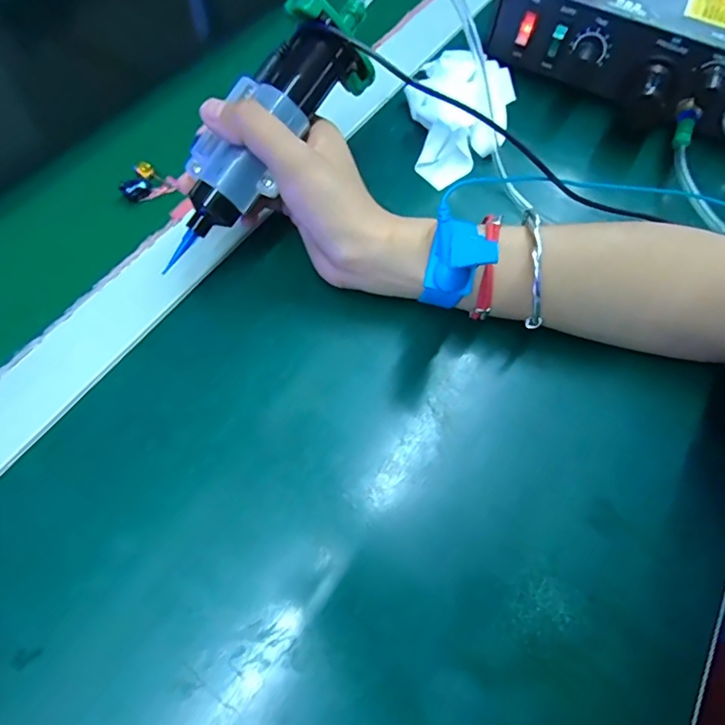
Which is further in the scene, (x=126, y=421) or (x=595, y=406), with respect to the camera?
(x=595, y=406)

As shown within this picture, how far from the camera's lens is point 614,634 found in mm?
213

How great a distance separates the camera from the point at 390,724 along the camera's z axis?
191mm

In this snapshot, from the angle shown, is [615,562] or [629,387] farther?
[629,387]

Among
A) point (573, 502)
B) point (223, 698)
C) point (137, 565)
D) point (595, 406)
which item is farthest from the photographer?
point (595, 406)

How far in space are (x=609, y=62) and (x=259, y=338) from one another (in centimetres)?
31.0

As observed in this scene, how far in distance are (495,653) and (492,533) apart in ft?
0.156

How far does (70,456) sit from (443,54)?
0.367 meters

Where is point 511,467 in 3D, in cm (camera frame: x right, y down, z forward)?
(7.2, 5.1, 24.4)

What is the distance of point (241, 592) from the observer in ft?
0.684

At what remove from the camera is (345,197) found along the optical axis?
24.0 cm

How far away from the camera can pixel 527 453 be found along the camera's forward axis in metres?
0.247

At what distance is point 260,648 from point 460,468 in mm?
115

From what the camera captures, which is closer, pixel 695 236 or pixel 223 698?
pixel 223 698

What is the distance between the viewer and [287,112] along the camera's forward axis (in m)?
0.238

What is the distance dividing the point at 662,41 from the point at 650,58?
1.1cm

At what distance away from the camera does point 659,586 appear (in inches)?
8.72

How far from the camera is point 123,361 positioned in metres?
0.252

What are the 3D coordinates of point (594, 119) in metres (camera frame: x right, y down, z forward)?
(0.175, -0.183, 0.378)

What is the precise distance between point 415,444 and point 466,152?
0.664 feet

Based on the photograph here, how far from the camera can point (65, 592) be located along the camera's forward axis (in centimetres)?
20.6

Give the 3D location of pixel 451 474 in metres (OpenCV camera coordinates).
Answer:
(0.042, 0.053, 0.240)

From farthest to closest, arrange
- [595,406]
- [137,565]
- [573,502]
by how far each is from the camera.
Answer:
[595,406], [573,502], [137,565]
